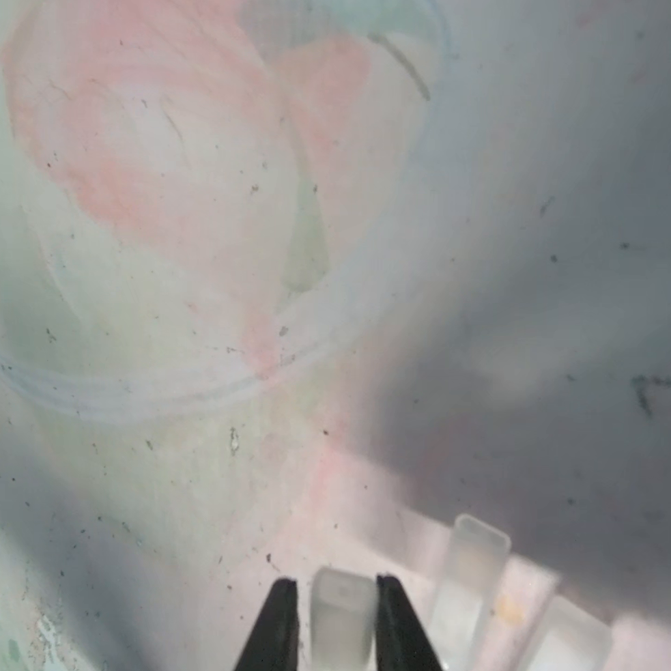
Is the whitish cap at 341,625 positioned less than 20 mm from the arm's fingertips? yes
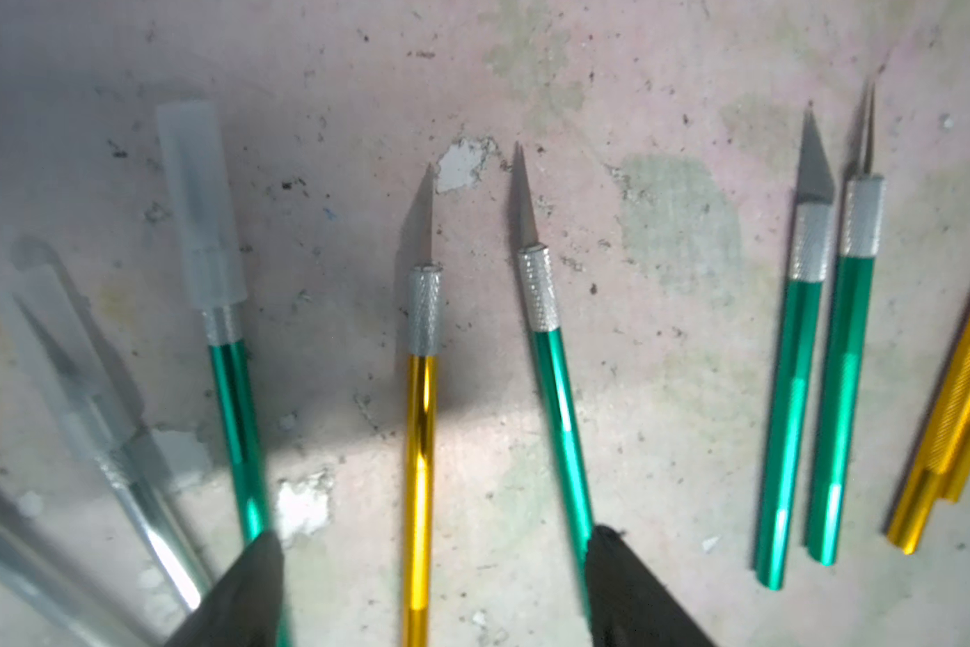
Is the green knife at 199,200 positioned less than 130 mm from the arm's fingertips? yes
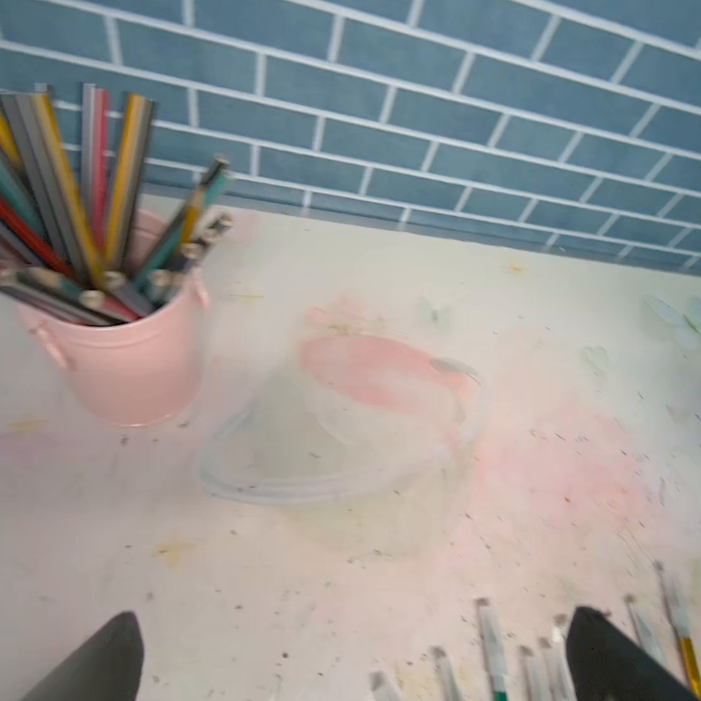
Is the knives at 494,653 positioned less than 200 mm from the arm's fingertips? no
